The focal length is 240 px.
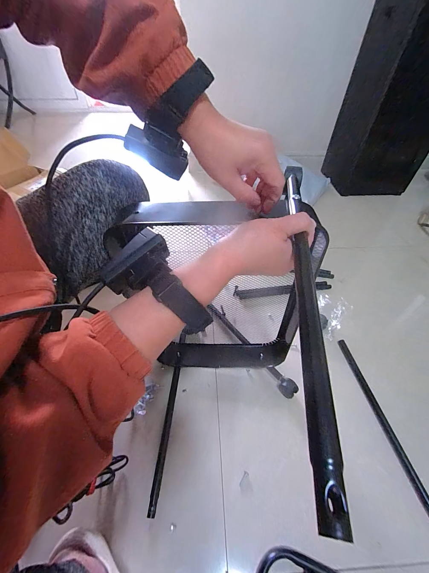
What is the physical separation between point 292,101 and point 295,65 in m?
0.163

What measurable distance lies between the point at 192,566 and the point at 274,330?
47.5 centimetres

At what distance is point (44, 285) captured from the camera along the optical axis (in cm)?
21.6

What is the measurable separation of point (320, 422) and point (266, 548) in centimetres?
42.5

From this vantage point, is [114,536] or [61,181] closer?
[61,181]

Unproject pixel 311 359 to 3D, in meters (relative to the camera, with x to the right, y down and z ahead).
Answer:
(0.064, 0.048, 0.158)

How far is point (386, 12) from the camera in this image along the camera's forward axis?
0.895 m

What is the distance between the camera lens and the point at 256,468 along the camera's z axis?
0.457 metres

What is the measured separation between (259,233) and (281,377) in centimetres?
43.1

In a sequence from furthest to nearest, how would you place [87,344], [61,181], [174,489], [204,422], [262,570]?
[204,422] > [174,489] > [262,570] > [61,181] > [87,344]

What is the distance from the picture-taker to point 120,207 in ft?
1.120

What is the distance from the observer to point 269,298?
74.5cm

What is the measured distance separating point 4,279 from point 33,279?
20 millimetres

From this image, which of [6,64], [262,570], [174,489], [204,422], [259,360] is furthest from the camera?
[6,64]

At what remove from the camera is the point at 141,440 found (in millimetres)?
496

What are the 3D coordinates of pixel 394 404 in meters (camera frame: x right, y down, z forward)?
(0.767, 0.501, 1.020)

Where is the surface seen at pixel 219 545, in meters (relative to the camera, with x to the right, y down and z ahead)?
(0.009, 0.414, 0.382)

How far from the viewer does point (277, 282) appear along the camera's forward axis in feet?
2.472

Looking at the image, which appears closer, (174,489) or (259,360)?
(174,489)

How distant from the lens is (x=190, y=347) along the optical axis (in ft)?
1.979

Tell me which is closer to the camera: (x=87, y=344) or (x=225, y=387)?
(x=87, y=344)

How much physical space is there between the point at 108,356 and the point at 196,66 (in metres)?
0.265

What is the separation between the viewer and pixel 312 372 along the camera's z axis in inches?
5.99
